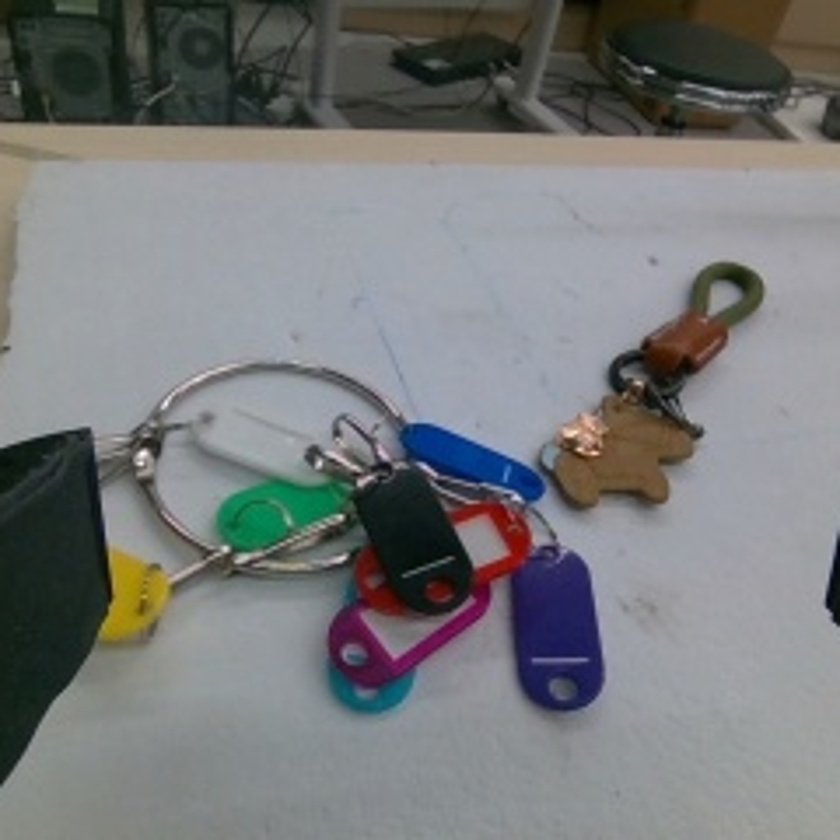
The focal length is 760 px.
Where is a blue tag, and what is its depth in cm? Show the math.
Location: (554, 614)
Edges: (545, 547), (566, 710)
Apparent size = sqrt((566 - 545)**2 + (710 - 547)**2) = 164 px
Physical size ~ 4.4 cm
Depth = focal length * physical size / apparent size = 760 * 4.4 / 164 = 20.4 cm
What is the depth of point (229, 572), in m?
0.199
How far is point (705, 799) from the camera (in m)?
0.178
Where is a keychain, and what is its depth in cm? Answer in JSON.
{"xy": [610, 446], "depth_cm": 25.2}
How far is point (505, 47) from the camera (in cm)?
231.8
